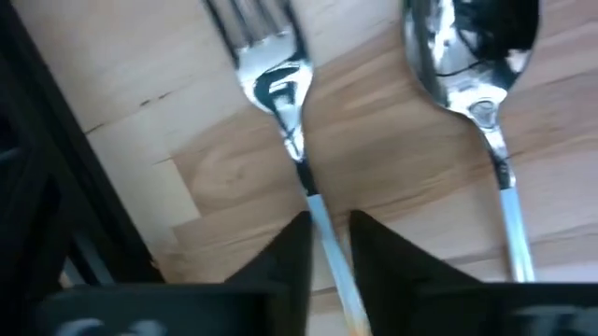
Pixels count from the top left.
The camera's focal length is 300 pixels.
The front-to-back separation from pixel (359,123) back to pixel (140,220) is three centimetres.
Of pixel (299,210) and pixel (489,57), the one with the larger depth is pixel (299,210).
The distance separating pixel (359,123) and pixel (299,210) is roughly four centimetres.
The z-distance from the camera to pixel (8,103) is ten centimetres.
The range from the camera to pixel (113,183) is twelve centimetres.
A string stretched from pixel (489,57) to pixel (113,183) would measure fourteen centimetres.
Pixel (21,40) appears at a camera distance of ten centimetres.
